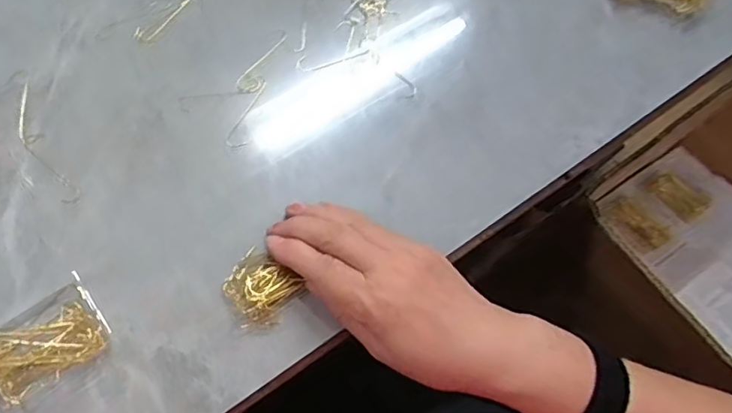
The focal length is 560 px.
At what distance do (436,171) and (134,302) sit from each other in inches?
8.72

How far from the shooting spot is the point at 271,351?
334 mm

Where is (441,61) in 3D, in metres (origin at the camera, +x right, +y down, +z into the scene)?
(0.052, -0.107, 0.442)

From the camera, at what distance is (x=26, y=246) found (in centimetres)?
33.1

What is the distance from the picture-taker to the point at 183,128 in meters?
0.382

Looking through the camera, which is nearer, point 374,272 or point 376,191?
point 374,272

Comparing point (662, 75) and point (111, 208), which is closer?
point (111, 208)

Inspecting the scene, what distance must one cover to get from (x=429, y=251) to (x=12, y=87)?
31.9 cm

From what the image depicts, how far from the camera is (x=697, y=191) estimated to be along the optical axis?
2.649 feet

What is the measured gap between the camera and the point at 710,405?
1.206 ft

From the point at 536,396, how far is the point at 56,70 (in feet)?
1.272

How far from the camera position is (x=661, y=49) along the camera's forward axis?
0.493 m

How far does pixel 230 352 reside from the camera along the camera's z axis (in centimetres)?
32.9

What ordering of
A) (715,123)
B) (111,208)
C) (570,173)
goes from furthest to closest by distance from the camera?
(715,123) > (570,173) > (111,208)

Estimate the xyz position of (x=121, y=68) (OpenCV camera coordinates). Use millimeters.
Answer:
(-184, -103, 398)

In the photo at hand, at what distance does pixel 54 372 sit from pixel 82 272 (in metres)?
0.064

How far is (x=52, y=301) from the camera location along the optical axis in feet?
1.035

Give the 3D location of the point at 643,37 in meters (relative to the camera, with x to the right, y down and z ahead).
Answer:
(0.210, -0.131, 0.496)

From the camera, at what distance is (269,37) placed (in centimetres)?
43.2

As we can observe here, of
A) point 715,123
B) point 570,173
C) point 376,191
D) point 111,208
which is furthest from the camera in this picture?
point 715,123

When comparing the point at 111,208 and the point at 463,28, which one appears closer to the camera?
the point at 111,208

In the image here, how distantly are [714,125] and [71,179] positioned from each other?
28.45 inches

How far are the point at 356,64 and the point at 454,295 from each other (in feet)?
0.642
